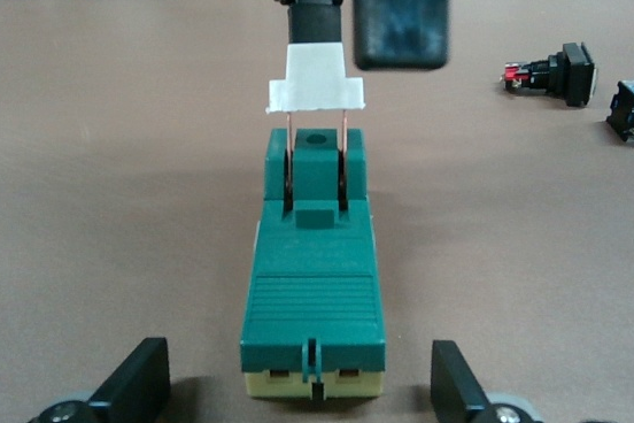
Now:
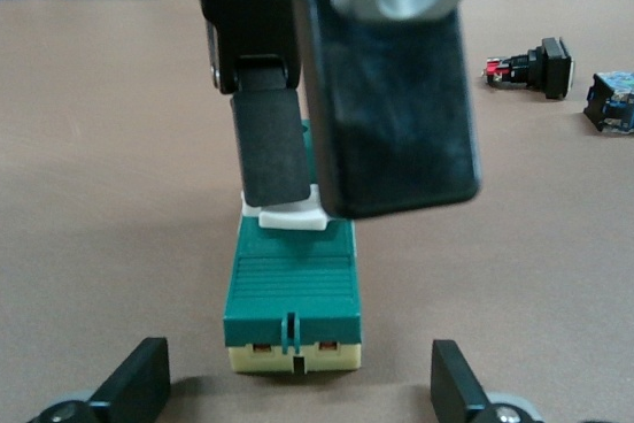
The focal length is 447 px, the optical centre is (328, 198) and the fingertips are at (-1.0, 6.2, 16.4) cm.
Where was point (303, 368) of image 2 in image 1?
[323, 394]
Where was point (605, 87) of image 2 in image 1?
[631, 96]
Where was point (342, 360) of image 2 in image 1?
[364, 387]
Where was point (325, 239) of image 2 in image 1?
[347, 257]
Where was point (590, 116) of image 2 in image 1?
[614, 125]
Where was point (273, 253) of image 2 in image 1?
[293, 272]
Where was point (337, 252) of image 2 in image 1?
[359, 272]
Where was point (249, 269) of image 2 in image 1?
[267, 289]
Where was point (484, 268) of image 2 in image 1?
[500, 279]
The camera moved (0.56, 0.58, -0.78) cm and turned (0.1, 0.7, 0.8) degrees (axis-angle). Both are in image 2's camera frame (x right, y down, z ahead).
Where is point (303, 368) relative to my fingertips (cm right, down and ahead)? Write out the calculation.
Same point in image 1: (323, 394)
Lens distortion: small
Without the rotation = (323, 394) rotated by (-0.1, -0.7, -0.8) degrees = (320, 395)
Shift in y = 395 - 368 = 27 px
Pixels from centre = 395 - 198 = 197 px
Depth = (focal length * move down - pixels from centre * move ahead) / shift = (447 * 0.58 - 197 * (-0.78)) / 27 = (259.26 - (-153.66)) / 27 = 412.92 / 27 = 15.3 cm
Right of the camera = (x - centre x) * depth / focal length = (303 - 328) * 15.3 / 447 = -0.9 cm
Down from the camera = (y - centre y) * depth / focal length = (368 - 198) * 15.3 / 447 = 5.8 cm
From the fingertips = (right, down, depth) - fingertips = (-0.9, 5.8, 15.3) - (-1.0, 6.2, 16.4) = (0.1, -0.4, -1.1) cm
Is that point where the fingertips would close? yes
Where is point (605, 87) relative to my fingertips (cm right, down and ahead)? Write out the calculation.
Same point in image 1: (631, 96)
Lens distortion: small
Without the rotation = (631, 96) rotated by (-0.1, -0.7, -0.8) degrees = (622, 93)
Shift in x = 622 - 605 = 17 px
Pixels from centre = 622 - 328 = 294 px
Depth = (focal length * move right - pixels from centre * move ahead) / shift = (447 * 0.56 - 294 * (-0.78)) / 17 = (250.32 - (-229.32)) / 17 = 479.64 / 17 = 28.2 cm
Right of the camera: about 17.7 cm
Down from the camera: about -7.0 cm
From the fingertips = (right, down, depth) - fingertips = (17.7, -7.0, 28.2) - (-1.0, 6.2, 16.4) = (18.7, -13.2, 11.8) cm
Is that point where the fingertips would close? no
